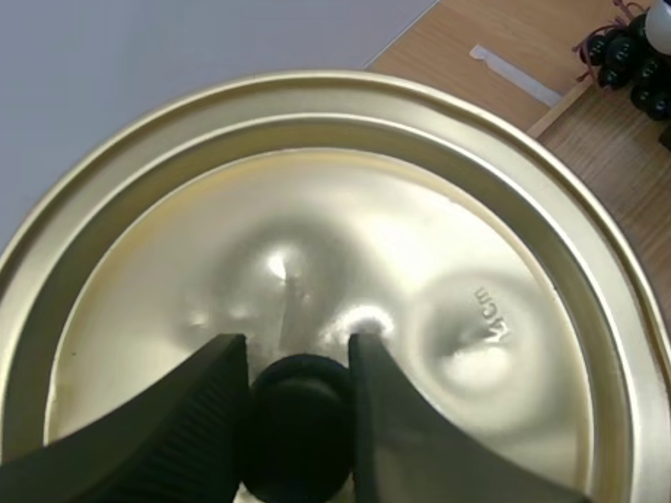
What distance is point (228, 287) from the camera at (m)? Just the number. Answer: 0.149
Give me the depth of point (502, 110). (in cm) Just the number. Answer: 41.4
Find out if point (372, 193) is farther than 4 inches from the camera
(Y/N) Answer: Y
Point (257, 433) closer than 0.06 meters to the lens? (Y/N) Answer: N
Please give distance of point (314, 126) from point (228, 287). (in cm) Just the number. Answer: 4.7
